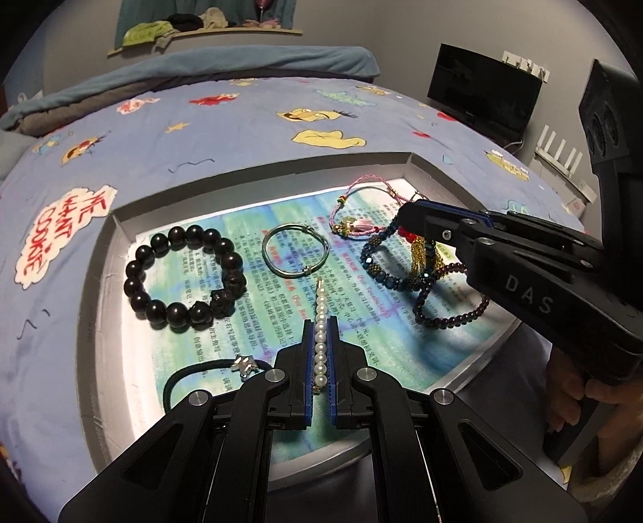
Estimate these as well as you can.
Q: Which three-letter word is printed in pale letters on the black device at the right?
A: DAS
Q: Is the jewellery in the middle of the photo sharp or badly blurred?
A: Fairly sharp
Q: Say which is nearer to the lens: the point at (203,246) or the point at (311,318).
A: point at (311,318)
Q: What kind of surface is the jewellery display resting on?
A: It is resting on a bed covered with a blue patterned sheet.
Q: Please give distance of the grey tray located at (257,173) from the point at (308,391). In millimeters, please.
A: 166
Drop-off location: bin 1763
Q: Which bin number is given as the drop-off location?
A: Bin 1763
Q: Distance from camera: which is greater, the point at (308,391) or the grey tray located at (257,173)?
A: grey tray located at (257,173)
